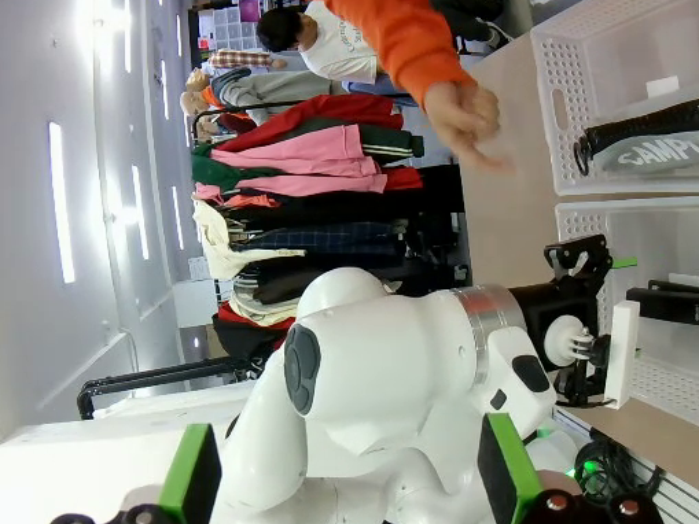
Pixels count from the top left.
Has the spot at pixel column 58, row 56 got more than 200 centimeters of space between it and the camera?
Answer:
yes
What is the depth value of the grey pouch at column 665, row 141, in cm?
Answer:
38.2 centimeters
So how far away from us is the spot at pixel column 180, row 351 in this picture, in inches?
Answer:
201.5 inches
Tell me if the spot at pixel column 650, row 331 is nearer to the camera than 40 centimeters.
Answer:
no
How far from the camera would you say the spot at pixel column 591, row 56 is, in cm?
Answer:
54.4 centimeters
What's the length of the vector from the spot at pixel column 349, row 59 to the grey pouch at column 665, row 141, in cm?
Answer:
184.7 centimeters
